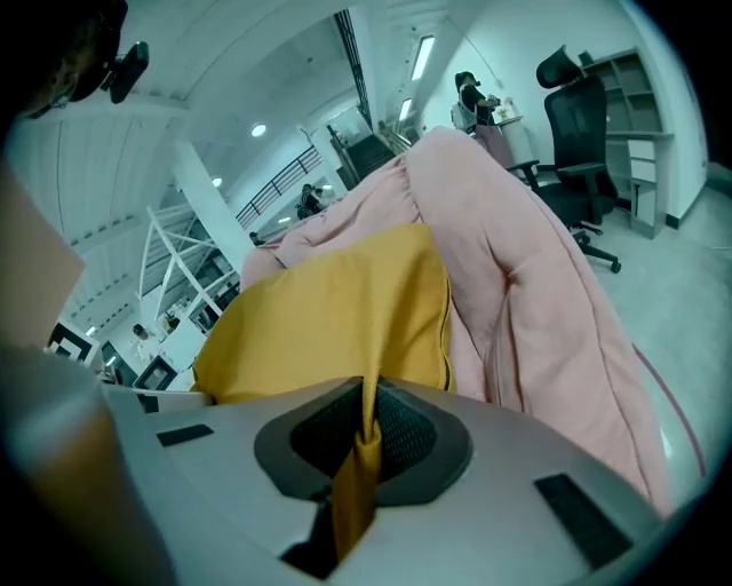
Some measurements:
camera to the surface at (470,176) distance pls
About 19.5 centimeters.
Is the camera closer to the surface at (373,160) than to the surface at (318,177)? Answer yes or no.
Yes.
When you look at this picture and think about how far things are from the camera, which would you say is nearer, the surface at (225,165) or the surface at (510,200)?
The surface at (510,200).
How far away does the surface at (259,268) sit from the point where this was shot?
About 42.2 centimeters.
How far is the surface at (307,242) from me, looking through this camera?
About 37.4 centimeters.
